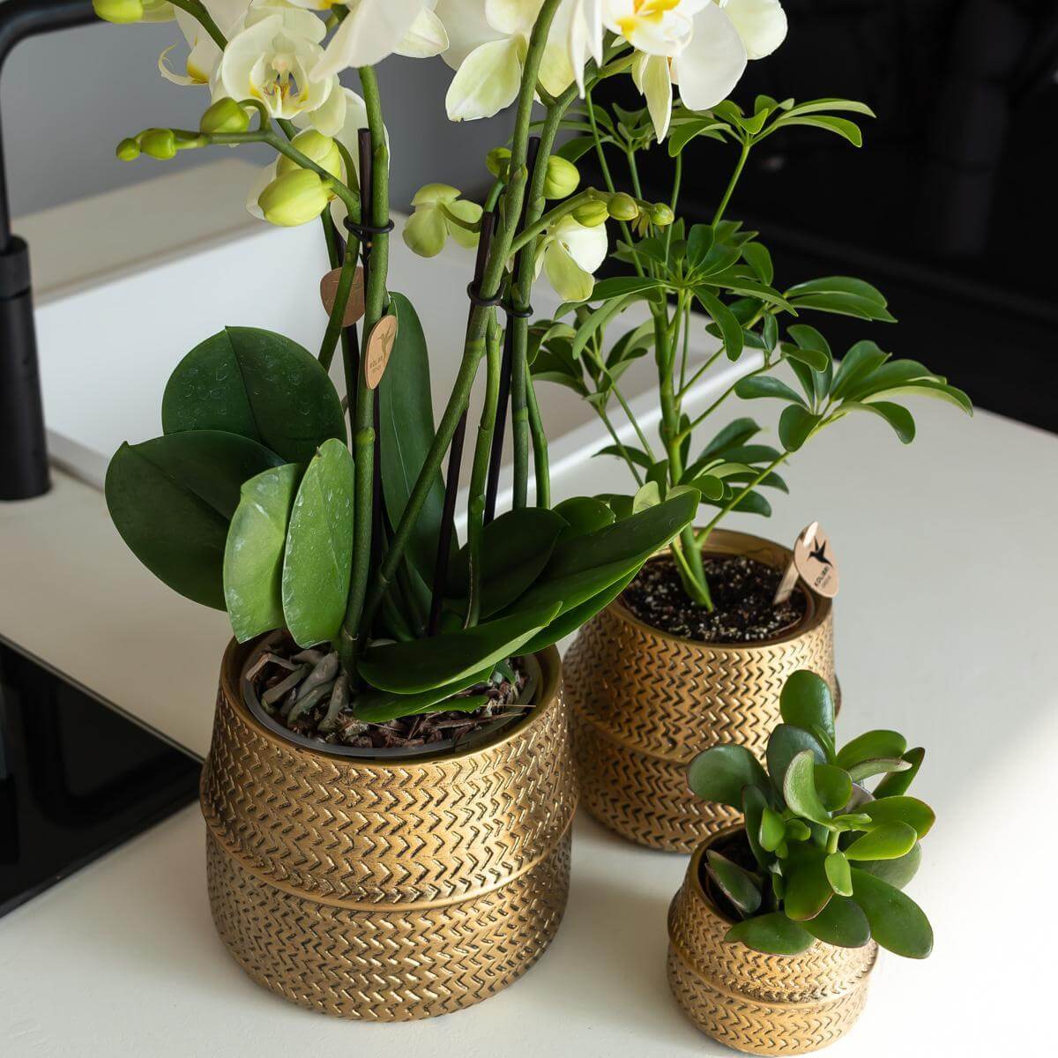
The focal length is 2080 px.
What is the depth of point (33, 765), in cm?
105.5
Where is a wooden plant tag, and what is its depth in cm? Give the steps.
Location: (810, 565)
Opposite edges: (784, 601), (822, 530)
Apparent size = √((822 - 784)² + (601 - 530)²) = 81 px
Actual size ≈ 3.8 cm
Distance from the camera = focal length × actual size / apparent size = 2080 × 3.8 / 81 = 97.6 cm
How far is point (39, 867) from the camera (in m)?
0.98
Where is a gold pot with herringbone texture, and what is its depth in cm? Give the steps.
Location: (386, 859)
Opposite edges: (208, 862), (567, 859)
Apparent size = √((567 - 208)² + (862 - 859)²) = 359 px
Actual size ≈ 15.0 cm
Distance from the camera = focal length × actual size / apparent size = 2080 × 15.0 / 359 = 86.9 cm
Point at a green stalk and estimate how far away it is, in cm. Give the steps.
Location: (365, 392)
Opposite edges: (348, 667), (374, 70)
Apparent size = √((374 - 348)² + (667 - 70)²) = 598 px
Actual size ≈ 23.8 cm
Distance from the camera = focal length × actual size / apparent size = 2080 × 23.8 / 598 = 82.8 cm
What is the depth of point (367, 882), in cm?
85.1
